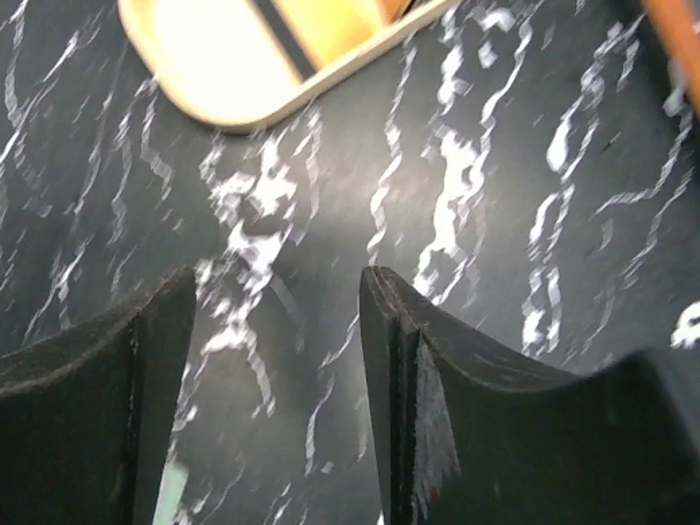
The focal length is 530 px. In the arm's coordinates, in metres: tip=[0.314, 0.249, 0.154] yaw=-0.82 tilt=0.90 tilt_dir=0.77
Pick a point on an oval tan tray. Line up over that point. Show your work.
Oval tan tray: at (191, 31)
Spot straight below the gripper: (289, 251)
Error right in the image ≈ -0.051 m
Error up in the image ≈ 0.118 m
Image right, in the arm's axes = (cos(yaw), sin(yaw)) = (cos(-0.82), sin(-0.82)) = (0.682, -0.731)
Image up, in the arm's axes = (-sin(yaw), cos(yaw)) = (0.731, 0.682)
Move = error right × image right + error up × image up = -0.051 × (0.682, -0.731) + 0.118 × (0.731, 0.682) = (0.051, 0.118) m
Goal = tip + move = (0.314, 0.249) + (0.051, 0.118) = (0.365, 0.367) m
Length of the move = √(0.051² + 0.118²) = 0.129 m
Already lined up (within 0.02 m)? 0.129 ≥ 0.02, so no
